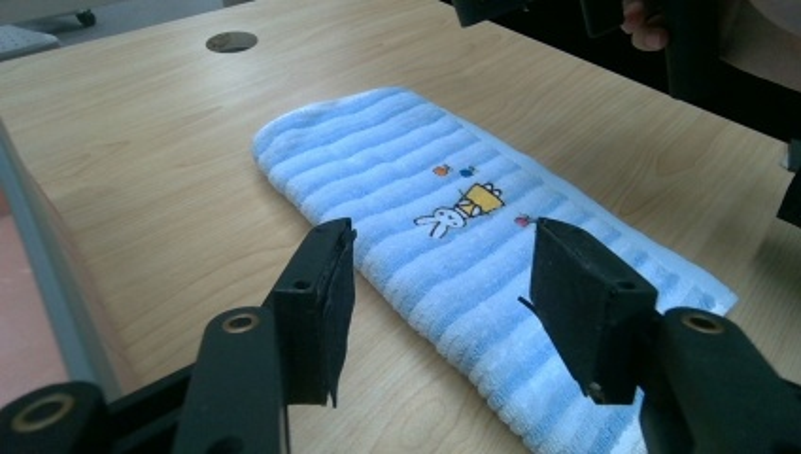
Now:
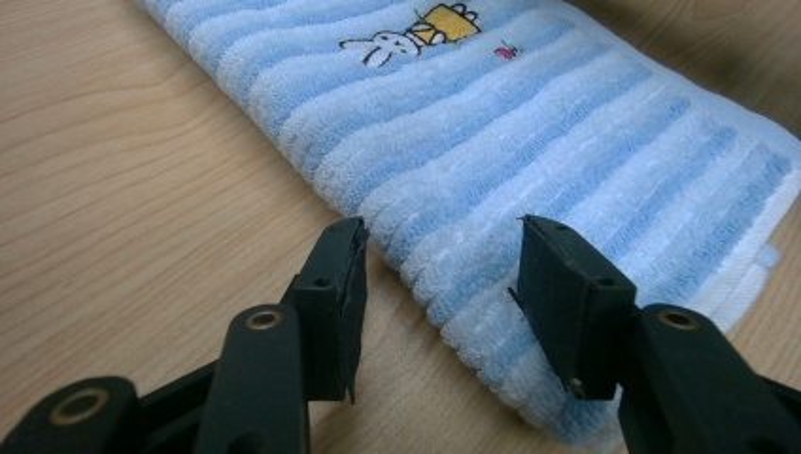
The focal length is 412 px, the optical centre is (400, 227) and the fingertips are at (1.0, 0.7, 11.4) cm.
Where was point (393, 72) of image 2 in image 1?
[450, 241]
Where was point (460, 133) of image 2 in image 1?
[496, 283]
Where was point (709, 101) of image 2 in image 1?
[660, 253]
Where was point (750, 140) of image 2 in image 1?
[688, 284]
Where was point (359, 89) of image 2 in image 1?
[432, 256]
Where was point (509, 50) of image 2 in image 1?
[524, 218]
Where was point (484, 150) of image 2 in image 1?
[513, 296]
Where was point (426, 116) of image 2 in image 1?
[474, 272]
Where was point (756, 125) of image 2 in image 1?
[692, 272]
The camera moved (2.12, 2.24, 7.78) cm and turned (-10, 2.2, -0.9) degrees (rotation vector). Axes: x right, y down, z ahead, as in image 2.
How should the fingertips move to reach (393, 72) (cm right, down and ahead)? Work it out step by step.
Same point in image 1: (450, 241)
Lens distortion: small
Without the rotation = (450, 241) rotated by (10, -2.2, 0.9) degrees = (435, 169)
Parallax in y = 169 - 72 = 97 px
Pixels from centre = 169 - 227 = -58 px
Depth = (focal length * move down - pixels from centre * move ahead) / parallax = (412 * 2.24 - (-58) * 7.78) / 97 = (922.88 - (-451.24)) / 97 = 1374.12 / 97 = 14.2 cm
Right of the camera = (x - centre x) * depth / focal length = (393 - 400) * 14.2 / 412 = -0.2 cm
Down from the camera = (y - centre y) * depth / focal length = (72 - 227) * 14.2 / 412 = -5.3 cm
Offset = (right, down, depth) - fingertips = (-0.2, -5.3, 14.2) - (1.0, 0.7, 11.4) = (-1.2, -6.0, 2.8) cm
Between the fingers? no
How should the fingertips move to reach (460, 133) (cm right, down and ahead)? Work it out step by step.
Same point in image 1: (496, 283)
Lens distortion: small
Without the rotation = (496, 283) rotated by (10, -2.2, 0.9) degrees = (478, 212)
Parallax in y = 212 - 133 = 79 px
Pixels from centre = 212 - 227 = -15 px
Depth = (focal length * move down - pixels from centre * move ahead) / parallax = (412 * 2.24 - (-15) * 7.78) / 79 = (922.88 - (-116.7)) / 79 = 1039.58 / 79 = 13.2 cm
Right of the camera = (x - centre x) * depth / focal length = (460 - 400) * 13.2 / 412 = 1.9 cm
Down from the camera = (y - centre y) * depth / focal length = (133 - 227) * 13.2 / 412 = -3.0 cm
Offset = (right, down, depth) - fingertips = (1.9, -3.0, 13.2) - (1.0, 0.7, 11.4) = (0.9, -3.7, 1.8) cm
Between the fingers? no
